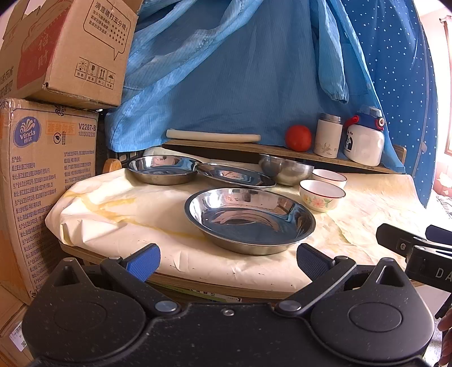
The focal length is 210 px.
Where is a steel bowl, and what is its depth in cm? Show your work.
Position in the image: (285, 168)
Edges: (258, 164), (307, 178)
Apparent size = √((307 − 258)² + (178 − 164)²) = 51 px
Physical size ≈ 10.8 cm
Distance = focal length × physical size ÷ apparent size = 210 × 10.8 ÷ 51 = 44.5 cm
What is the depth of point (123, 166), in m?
0.387
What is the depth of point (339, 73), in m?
0.373
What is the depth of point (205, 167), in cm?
43.0
